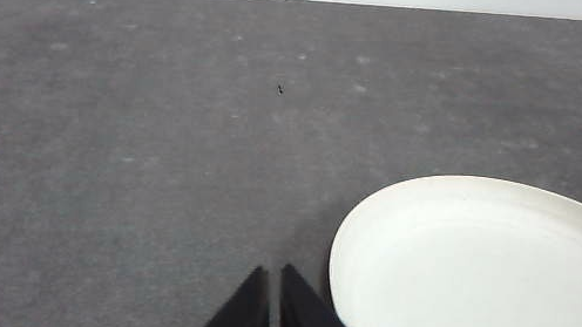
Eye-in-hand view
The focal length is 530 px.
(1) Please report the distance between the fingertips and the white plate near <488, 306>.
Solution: It measures 7.9 in.
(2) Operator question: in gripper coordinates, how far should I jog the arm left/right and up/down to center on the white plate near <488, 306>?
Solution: You'd move 4.4 in right and 4.1 in down.
